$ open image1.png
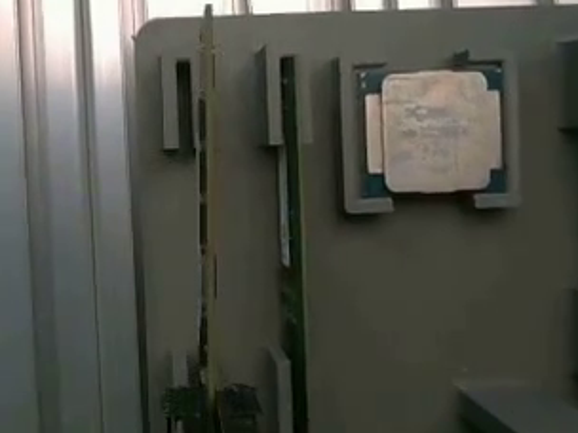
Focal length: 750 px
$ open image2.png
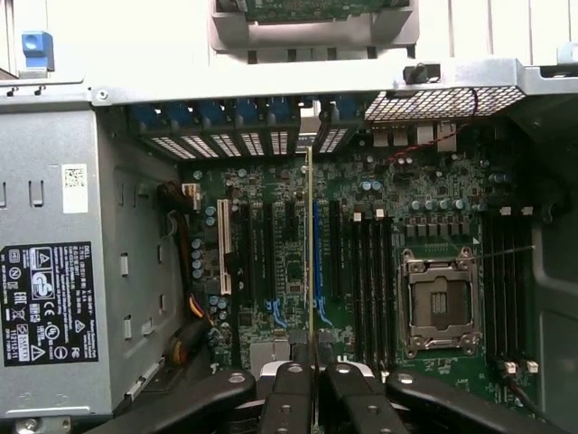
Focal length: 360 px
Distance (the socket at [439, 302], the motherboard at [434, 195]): 10.1cm.
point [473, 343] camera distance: 32.9cm.
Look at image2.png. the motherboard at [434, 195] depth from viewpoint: 33.3cm.
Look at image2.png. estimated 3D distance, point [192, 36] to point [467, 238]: 33.1cm.
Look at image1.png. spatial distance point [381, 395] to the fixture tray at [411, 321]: 3.0cm.
